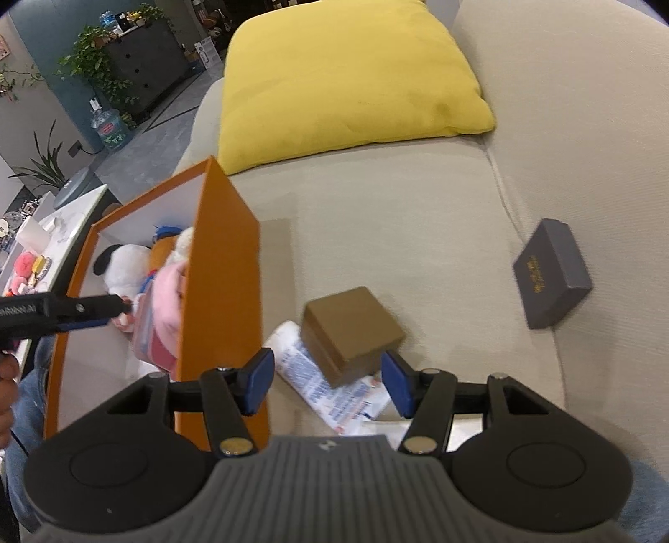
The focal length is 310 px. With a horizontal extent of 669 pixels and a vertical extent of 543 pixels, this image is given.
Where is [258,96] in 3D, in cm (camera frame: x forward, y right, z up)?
(39.5, -12.2, 29.1)

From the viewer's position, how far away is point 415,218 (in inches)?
12.81

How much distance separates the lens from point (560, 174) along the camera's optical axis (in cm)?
23.0

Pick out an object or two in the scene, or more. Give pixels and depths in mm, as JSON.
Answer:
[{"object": "yellow cushion", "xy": [347, 79], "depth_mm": 354}, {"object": "brown cube box", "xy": [351, 334], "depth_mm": 215}, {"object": "dark grey box", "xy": [552, 280], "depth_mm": 204}, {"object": "printed white tube", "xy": [328, 392], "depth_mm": 239}]

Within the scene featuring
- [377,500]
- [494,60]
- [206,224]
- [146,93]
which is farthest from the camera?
[146,93]

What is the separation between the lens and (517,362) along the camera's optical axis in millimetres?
230

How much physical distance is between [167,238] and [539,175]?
41.9cm

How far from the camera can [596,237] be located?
0.19 meters

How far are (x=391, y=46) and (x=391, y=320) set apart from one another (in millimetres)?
372

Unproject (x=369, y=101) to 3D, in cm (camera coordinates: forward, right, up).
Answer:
(35.9, 4.0, 24.8)

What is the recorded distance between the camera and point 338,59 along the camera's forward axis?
13.83 inches

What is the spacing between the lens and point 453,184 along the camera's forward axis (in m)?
0.34

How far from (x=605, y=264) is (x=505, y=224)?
0.13m

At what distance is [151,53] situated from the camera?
6.807ft

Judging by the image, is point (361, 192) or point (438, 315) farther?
point (361, 192)

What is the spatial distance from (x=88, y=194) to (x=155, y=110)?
8.311 feet

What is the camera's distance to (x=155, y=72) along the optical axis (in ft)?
7.25

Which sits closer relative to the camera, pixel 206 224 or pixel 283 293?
pixel 206 224
